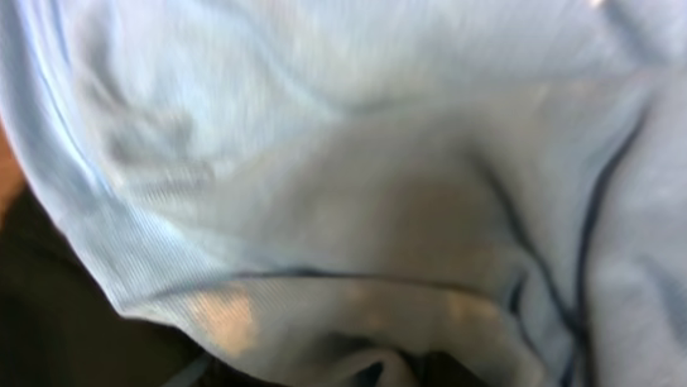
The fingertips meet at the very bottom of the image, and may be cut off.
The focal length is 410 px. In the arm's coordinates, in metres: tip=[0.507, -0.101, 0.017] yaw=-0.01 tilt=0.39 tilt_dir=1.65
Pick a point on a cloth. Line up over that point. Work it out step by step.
Cloth: at (360, 182)
Where the gripper would land: (323, 374)
Offset right in the picture ≈ 0.008 m
Offset up in the picture ≈ 0.044 m
Picture right, in the arm's axes = (cos(yaw), sin(yaw)) = (cos(-0.01), sin(-0.01)) = (1.000, -0.010)
Picture up, in the arm's axes = (-sin(yaw), cos(yaw)) = (0.010, 1.000)
Move = offset right × picture right + offset up × picture up = 0.008 × (1.000, -0.010) + 0.044 × (0.010, 1.000) = (0.008, 0.044) m
New position = tip + move = (0.507, -0.101) + (0.008, 0.044) = (0.515, -0.057) m
Distance to move = √(0.008² + 0.044²) = 0.045 m
Already lined up (within 0.02 m)? 0.045 ≥ 0.02, so no
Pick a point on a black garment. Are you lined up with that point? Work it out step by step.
Black garment: at (73, 364)
Where the gripper would land: (323, 374)
Offset right in the picture ≈ -0.069 m
Offset up in the picture ≈ -0.005 m, ignoring height (the point only appears above the landing spot because of the viewpoint)
Picture right, in the arm's axes = (cos(yaw), sin(yaw)) = (cos(-0.01), sin(-0.01)) = (1.000, -0.010)
Picture up, in the arm's axes = (-sin(yaw), cos(yaw)) = (0.010, 1.000)
Move = offset right × picture right + offset up × picture up = -0.069 × (1.000, -0.010) + (-0.005) × (0.010, 1.000) = (-0.069, -0.004) m
New position = tip + move = (0.507, -0.101) + (-0.069, -0.004) = (0.438, -0.105) m
Distance to move = √((-0.069)² + (-0.004)²) = 0.069 m
Lined up (within 0.02 m)? 0.069 ≥ 0.02, so no
